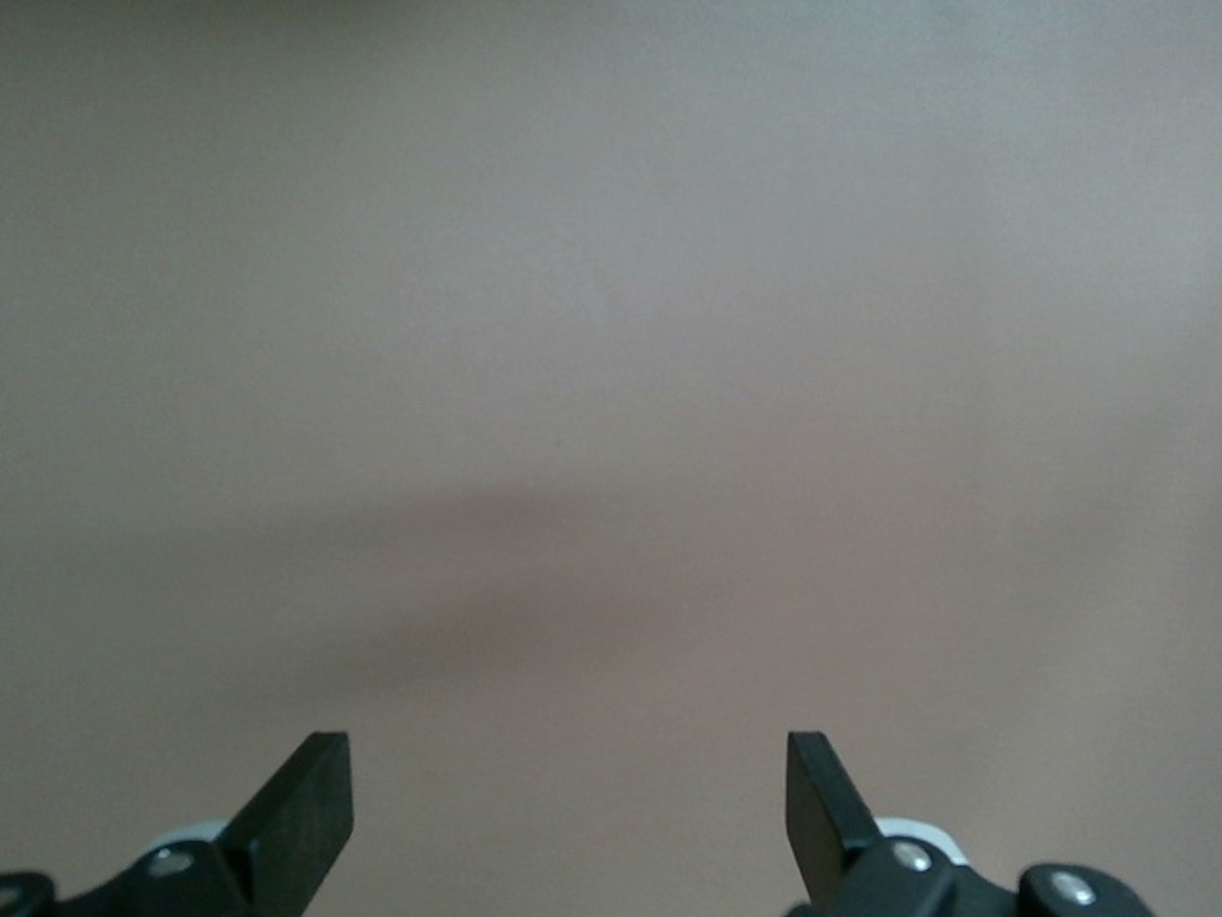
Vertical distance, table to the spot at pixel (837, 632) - 0 mm
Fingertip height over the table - 336 mm
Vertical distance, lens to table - 491 mm
